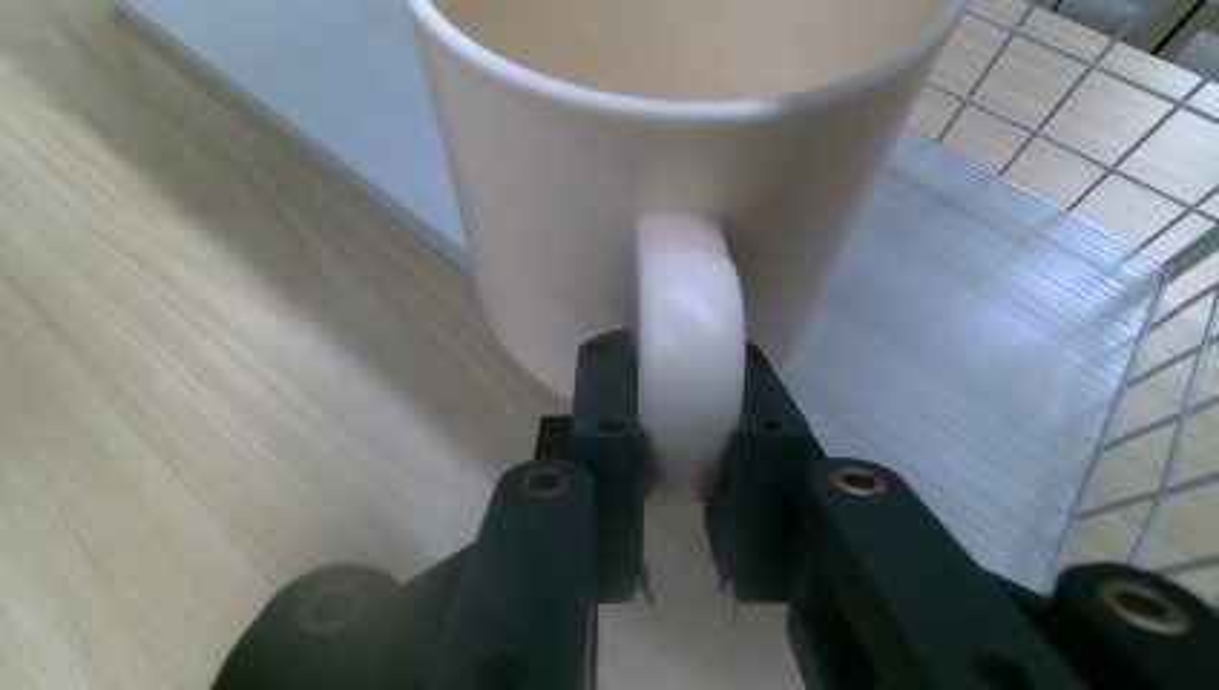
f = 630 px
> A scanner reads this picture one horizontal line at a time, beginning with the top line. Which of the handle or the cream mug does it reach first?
the cream mug
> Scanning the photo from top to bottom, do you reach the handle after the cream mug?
yes
